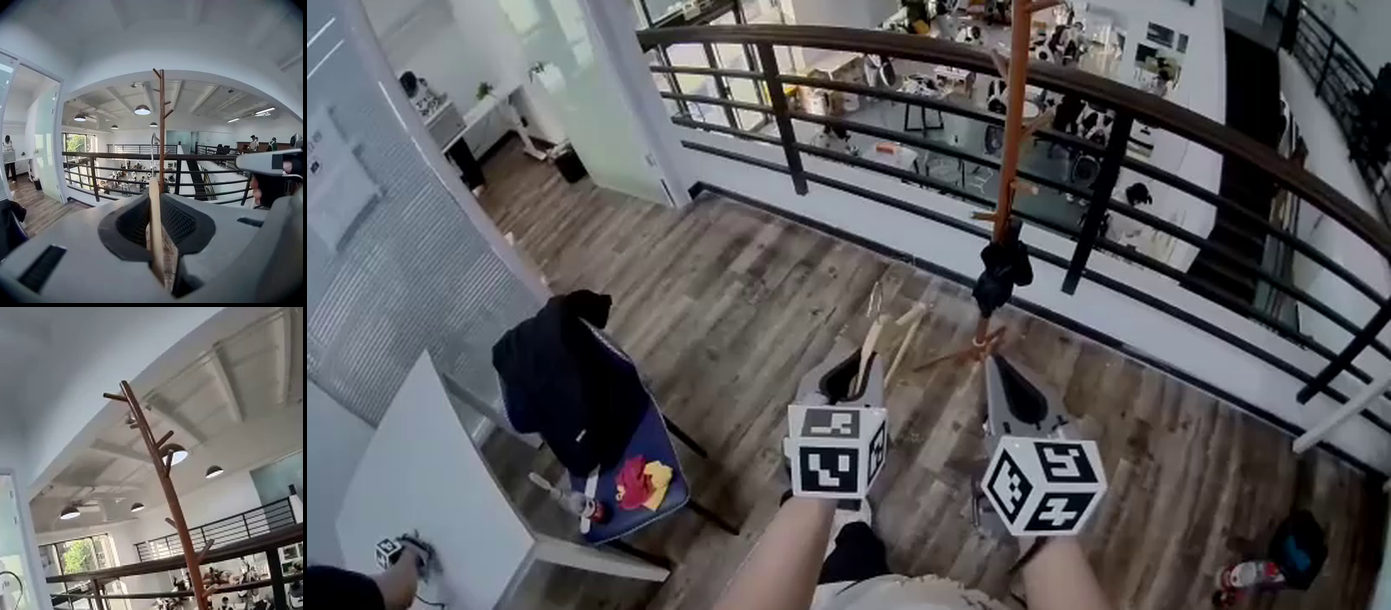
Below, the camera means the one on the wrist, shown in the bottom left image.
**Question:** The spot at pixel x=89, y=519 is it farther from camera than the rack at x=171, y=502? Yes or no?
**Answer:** yes

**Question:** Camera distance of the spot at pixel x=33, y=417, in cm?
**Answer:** About 218.7 cm.

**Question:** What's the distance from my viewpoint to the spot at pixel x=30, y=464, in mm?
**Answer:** The camera is 2055 mm from the spot at pixel x=30, y=464.

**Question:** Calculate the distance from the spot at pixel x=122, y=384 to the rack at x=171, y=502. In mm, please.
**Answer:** 492 mm or so.

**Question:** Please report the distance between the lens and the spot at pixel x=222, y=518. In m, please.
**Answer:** Estimated at 6.040 m.

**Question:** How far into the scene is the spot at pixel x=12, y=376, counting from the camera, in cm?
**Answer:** 215.2 cm.

